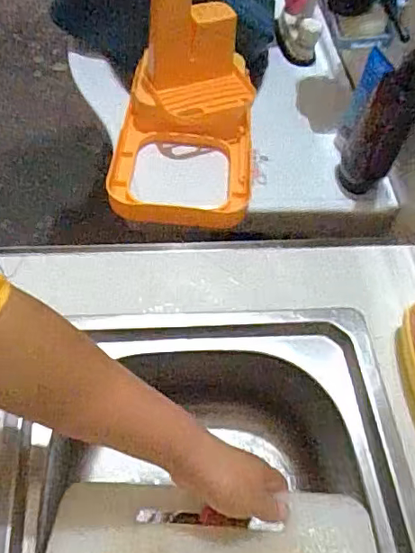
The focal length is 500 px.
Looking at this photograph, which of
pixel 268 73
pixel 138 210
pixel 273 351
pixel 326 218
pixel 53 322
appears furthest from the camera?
pixel 268 73

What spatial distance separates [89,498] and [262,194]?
0.453 metres

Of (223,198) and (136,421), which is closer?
(136,421)

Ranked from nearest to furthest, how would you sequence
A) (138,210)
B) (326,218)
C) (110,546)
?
1. (110,546)
2. (138,210)
3. (326,218)

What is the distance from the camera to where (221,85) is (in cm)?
76.5

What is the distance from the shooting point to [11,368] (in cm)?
35.4

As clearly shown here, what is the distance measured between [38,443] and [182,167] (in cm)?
42.1

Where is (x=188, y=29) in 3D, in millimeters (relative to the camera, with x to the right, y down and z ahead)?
(-29, -378, 740)

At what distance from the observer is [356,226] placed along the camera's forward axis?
75.4 centimetres

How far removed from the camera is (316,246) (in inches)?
26.45

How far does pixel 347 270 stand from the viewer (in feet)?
2.165

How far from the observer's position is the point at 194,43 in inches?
29.95

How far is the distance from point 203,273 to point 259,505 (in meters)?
0.269

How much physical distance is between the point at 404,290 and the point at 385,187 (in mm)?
152

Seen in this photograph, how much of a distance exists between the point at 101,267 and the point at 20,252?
0.107 m

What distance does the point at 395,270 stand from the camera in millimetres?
670

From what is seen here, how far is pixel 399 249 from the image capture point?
67.9 cm

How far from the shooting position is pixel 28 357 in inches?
14.04

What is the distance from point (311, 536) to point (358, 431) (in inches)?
6.29

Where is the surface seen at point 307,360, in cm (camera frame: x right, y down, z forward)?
(11.4, 9.5, 60.9)

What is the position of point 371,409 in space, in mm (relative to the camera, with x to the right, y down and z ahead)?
(180, 145, 593)

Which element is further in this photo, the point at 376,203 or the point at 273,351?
the point at 376,203

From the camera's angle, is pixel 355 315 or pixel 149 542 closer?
pixel 149 542
